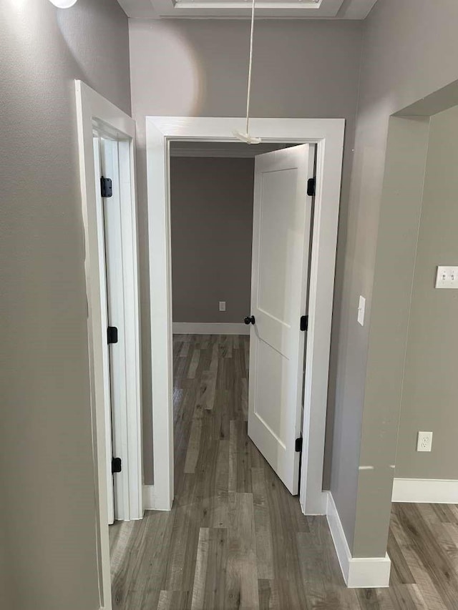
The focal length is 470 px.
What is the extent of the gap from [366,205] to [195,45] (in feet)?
3.59

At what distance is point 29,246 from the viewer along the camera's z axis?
1161mm

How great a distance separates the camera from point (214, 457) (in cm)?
327

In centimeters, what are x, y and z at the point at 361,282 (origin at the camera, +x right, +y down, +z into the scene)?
(60, -10, 211)

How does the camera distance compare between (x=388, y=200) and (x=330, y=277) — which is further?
(x=330, y=277)

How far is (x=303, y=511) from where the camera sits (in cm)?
270

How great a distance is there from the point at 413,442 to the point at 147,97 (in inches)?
93.1

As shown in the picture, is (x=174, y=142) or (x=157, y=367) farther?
(x=174, y=142)

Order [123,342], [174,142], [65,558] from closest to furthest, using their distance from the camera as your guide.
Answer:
1. [65,558]
2. [123,342]
3. [174,142]

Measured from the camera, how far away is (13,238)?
1.08 metres

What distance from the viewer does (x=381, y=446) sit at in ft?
6.86

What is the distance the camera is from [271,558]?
2.35 meters

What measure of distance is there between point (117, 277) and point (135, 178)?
497 mm

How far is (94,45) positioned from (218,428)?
279 centimetres

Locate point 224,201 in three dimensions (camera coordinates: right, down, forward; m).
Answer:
(-0.06, -1.26, 5.68)

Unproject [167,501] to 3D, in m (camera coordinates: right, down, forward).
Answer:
(-0.35, 1.13, 2.68)

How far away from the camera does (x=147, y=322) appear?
8.16 ft

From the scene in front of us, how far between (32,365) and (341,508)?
1.85 metres

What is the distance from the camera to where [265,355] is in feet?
10.4

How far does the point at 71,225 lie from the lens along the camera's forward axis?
4.74 feet

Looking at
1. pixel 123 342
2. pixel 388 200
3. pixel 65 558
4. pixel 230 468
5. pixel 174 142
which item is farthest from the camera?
pixel 174 142

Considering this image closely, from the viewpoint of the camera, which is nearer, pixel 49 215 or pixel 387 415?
pixel 49 215

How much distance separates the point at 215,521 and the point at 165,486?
341 mm
